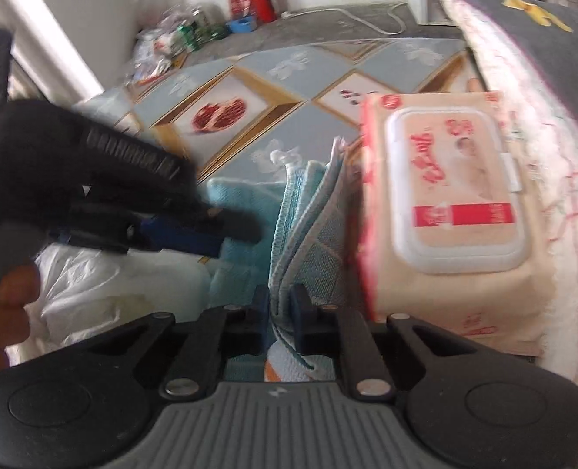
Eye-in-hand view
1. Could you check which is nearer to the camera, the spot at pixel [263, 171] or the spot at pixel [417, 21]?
The spot at pixel [263, 171].
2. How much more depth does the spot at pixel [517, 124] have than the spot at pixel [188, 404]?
4.5in.
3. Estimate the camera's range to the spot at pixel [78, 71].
50.1in.
